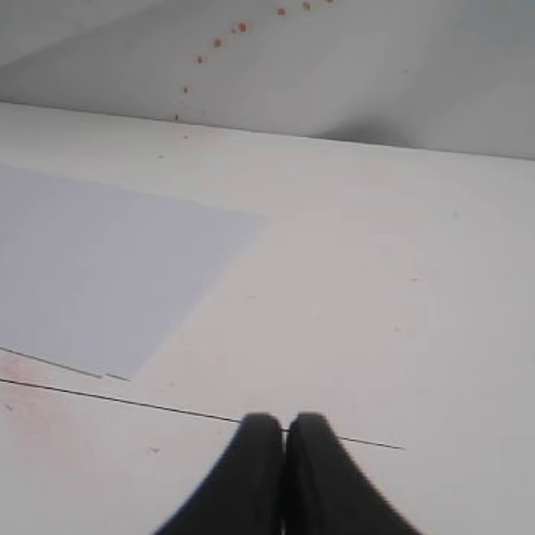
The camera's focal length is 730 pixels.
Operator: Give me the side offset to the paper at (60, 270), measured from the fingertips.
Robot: 14.1 centimeters left.
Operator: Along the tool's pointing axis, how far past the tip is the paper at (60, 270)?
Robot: Approx. 37.4 centimeters.
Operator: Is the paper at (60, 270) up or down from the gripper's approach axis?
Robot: Down.
